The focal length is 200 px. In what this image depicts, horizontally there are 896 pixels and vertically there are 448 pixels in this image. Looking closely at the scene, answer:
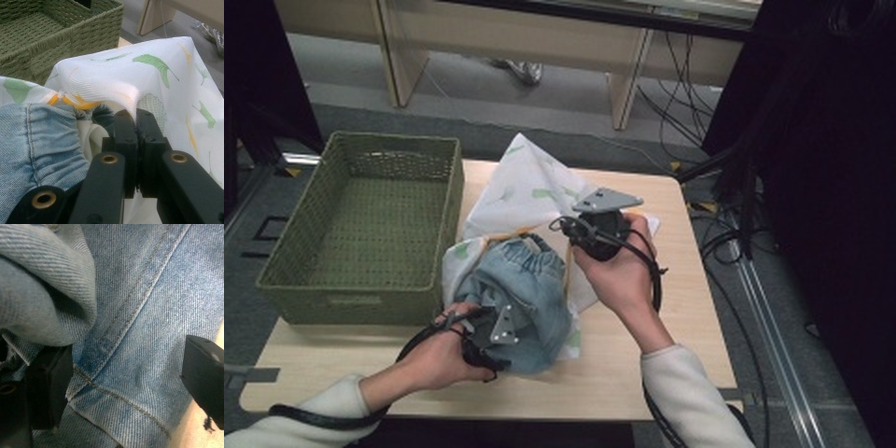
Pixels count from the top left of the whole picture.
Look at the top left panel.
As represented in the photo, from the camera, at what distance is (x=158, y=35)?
187.2 centimetres

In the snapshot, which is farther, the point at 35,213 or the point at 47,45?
the point at 47,45

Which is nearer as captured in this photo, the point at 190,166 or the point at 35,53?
the point at 190,166

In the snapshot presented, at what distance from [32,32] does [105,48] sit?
0.194 metres

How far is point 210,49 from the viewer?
1.887 metres

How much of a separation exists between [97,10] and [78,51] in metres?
0.144

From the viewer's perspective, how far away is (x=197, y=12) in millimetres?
1450

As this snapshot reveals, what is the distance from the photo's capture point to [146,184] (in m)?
0.081

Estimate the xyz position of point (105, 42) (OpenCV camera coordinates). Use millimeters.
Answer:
(-12, -146, 425)

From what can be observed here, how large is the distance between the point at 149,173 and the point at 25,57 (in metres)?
0.259

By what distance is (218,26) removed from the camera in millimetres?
1414

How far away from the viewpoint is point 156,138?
0.266ft

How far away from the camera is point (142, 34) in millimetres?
1815

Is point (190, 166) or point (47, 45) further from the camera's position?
point (47, 45)

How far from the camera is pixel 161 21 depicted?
191.7 cm

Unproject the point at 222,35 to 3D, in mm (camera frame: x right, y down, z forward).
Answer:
(1019, -709, 1848)

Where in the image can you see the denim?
[19,149]

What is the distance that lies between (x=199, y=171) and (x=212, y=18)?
5.411 ft
